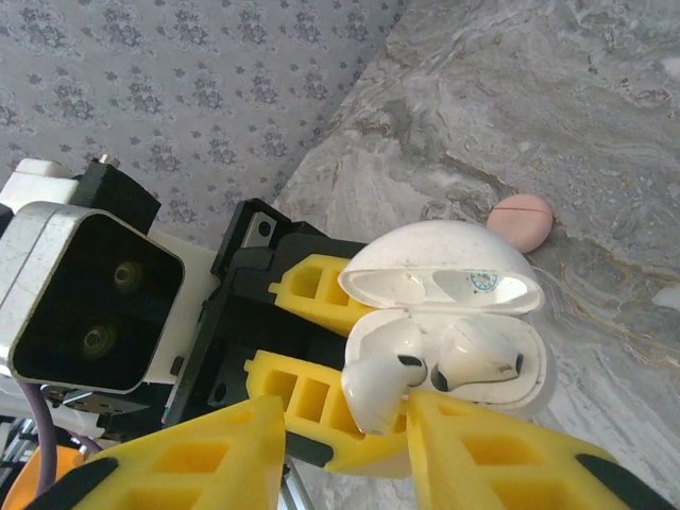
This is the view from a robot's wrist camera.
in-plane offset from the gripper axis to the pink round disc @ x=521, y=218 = 14 cm right, 4 cm down
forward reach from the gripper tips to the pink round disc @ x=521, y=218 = 23 cm
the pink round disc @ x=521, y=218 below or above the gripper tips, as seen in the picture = above
